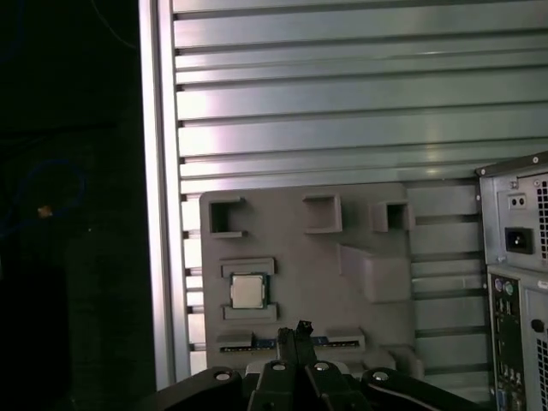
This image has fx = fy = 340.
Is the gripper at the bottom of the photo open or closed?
The gripper looks closed.
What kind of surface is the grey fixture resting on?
A grooved metal table
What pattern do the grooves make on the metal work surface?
Parallel stripes
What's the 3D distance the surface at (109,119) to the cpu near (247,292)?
Somewhere around 3.8ft.
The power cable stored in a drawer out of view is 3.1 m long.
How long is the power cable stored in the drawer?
3.1 m
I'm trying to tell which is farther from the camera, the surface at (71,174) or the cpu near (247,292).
The farther one is the surface at (71,174).
